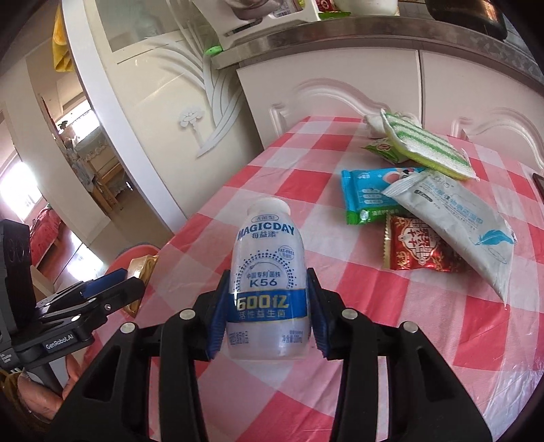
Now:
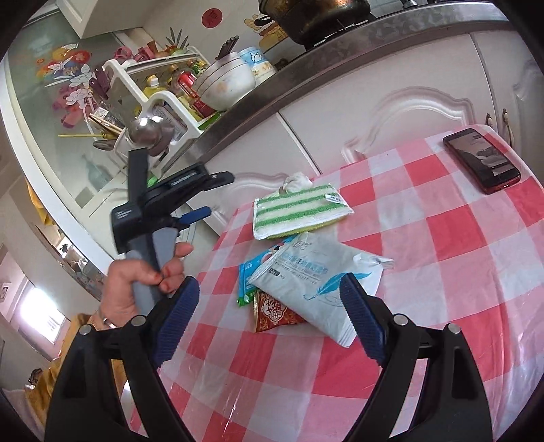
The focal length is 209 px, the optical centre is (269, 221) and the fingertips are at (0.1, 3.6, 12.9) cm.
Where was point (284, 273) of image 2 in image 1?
[437, 203]
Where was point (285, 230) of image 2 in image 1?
[429, 156]
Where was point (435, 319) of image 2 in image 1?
[534, 308]
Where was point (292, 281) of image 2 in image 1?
[450, 216]
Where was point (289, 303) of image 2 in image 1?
[458, 240]
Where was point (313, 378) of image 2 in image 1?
[456, 346]
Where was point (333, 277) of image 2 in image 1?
[491, 231]
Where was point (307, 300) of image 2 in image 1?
[474, 245]
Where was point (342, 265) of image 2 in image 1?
[496, 223]
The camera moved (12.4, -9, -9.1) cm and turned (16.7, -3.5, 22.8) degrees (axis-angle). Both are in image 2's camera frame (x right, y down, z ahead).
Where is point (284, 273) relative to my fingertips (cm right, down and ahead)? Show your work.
Same point in image 1: (437, 203)
Lens distortion: too large to triangulate
Estimated depth ≈ 22.2 cm
Right of the camera ≈ 1.7 cm
Down from the camera ≈ 5.7 cm
From the fingertips = (right, down, depth) - fingertips = (1.7, 5.7, 22.2) - (0.1, 3.6, 12.9) = (1.6, 2.1, 9.3) cm
Between the fingers? no
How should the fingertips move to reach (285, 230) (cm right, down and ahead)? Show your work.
Same point in image 1: (429, 156)
Lens distortion: too large to triangulate
Estimated depth ≈ 26.1 cm
Right of the camera = (x - centre x) * depth / focal length = (285 - 269) * 26.1 / 209 = 2.0 cm
Down from the camera = (y - centre y) * depth / focal length = (230 - 221) * 26.1 / 209 = 1.1 cm
From the fingertips = (right, down, depth) - fingertips = (2.0, 1.1, 26.1) - (0.1, 3.6, 12.9) = (1.9, -2.5, 13.2) cm
Between the fingers? no
